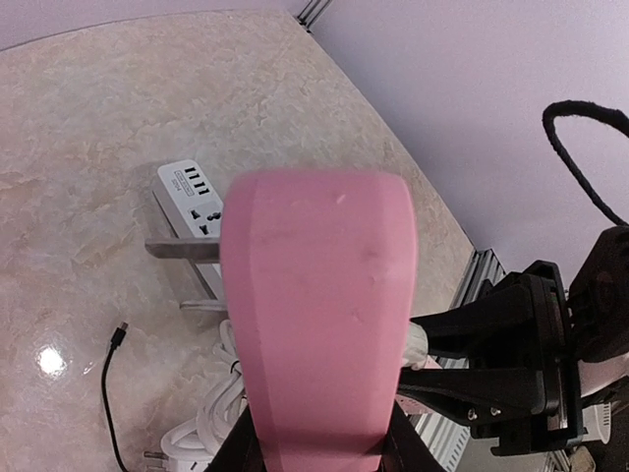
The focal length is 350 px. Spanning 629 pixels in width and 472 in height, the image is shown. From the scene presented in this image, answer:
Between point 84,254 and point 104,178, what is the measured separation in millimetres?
87

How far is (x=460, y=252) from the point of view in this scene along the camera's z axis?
0.69 m

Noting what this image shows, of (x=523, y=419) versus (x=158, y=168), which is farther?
(x=158, y=168)

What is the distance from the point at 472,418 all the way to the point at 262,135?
440mm

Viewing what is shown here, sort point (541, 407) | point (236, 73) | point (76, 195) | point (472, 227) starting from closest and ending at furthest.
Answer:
point (541, 407) → point (76, 195) → point (236, 73) → point (472, 227)

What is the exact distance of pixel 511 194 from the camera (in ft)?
2.25

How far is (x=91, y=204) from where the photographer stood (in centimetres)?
30.0

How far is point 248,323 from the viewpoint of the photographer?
55 millimetres

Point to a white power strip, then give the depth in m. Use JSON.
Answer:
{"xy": [192, 192], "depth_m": 0.339}

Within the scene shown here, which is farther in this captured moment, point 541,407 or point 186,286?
point 186,286

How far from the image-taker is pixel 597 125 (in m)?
0.51

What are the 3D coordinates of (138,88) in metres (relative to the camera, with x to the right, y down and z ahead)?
(-0.230, -0.193, 0.382)

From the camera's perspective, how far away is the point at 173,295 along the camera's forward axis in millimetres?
320

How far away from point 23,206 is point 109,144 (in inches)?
4.81

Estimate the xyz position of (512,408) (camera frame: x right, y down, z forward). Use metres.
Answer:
(0.085, 0.074, 0.120)

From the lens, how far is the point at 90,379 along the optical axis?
9.46 inches

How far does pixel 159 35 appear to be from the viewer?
1.431 feet

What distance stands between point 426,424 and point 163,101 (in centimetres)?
57.9
